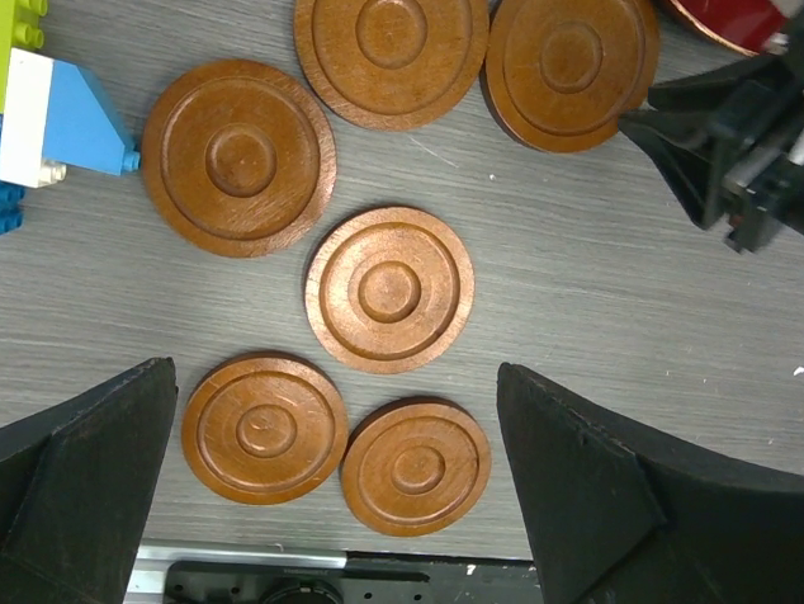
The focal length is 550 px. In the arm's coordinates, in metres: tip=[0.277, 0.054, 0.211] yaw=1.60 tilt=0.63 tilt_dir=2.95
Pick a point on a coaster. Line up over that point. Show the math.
Coaster: at (237, 141)
Where the gripper would land: (289, 251)
Offset right in the picture ≈ -0.027 m
Offset up in the picture ≈ 0.065 m
Picture right, in the arm's axes = (cos(yaw), sin(yaw)) = (cos(1.60), sin(1.60)) = (-0.029, 1.000)
Picture up, in the arm's axes = (-sin(yaw), cos(yaw)) = (-1.000, -0.029)
Move = offset right × picture right + offset up × picture up = -0.027 × (-0.029, 1.000) + 0.065 × (-1.000, -0.029) = (-0.064, -0.029) m
Target = tip + move = (0.277, 0.054) + (-0.064, -0.029) = (0.213, 0.025) m
Distance to move = √((-0.064)² + (-0.029)²) = 0.070 m
Lined up to begin with (within 0.02 m)? 0.070 ≥ 0.02, so no
